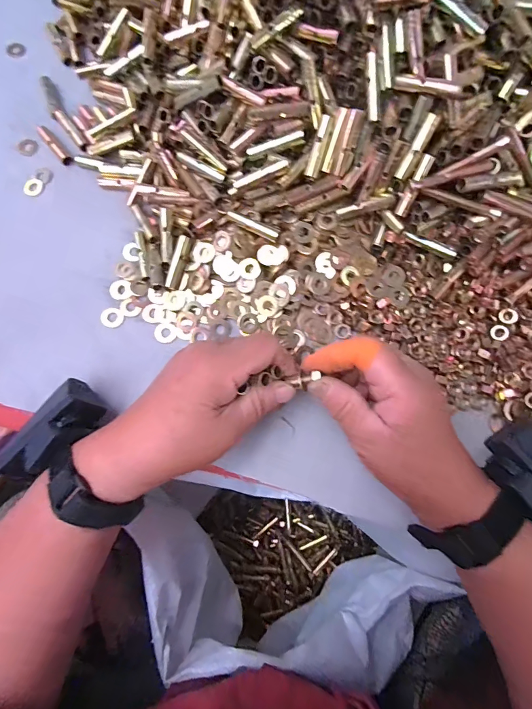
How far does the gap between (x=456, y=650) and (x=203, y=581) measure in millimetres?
247

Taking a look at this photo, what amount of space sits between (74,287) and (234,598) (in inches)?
16.19

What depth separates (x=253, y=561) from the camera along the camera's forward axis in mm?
565

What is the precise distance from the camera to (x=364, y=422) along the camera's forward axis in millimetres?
240

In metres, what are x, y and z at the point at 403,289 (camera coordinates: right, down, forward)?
(0.111, -0.053, 0.306)

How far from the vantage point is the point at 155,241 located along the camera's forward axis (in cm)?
31.1

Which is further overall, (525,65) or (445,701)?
(445,701)

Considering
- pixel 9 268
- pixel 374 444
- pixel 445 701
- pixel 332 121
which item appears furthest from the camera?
pixel 445 701

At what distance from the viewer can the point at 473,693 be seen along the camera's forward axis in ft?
1.081

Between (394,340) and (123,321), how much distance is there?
0.217 metres

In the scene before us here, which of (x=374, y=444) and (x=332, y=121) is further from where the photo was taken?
(x=332, y=121)

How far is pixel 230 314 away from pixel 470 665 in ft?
1.219

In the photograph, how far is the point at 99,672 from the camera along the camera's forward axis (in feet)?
1.029

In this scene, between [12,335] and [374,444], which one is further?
[12,335]

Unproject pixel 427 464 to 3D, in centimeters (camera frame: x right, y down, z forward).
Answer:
(9.6, 6.5, 22.8)

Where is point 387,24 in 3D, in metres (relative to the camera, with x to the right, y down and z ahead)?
(0.080, -0.217, 0.243)

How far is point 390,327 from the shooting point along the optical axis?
304 millimetres

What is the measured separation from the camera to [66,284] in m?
0.306

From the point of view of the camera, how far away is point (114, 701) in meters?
0.312

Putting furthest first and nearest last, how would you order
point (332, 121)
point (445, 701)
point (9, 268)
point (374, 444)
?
point (445, 701) > point (9, 268) > point (332, 121) > point (374, 444)

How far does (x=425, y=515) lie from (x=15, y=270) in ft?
1.103

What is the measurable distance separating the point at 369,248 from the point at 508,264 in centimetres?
10.7

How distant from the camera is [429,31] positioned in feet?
0.799
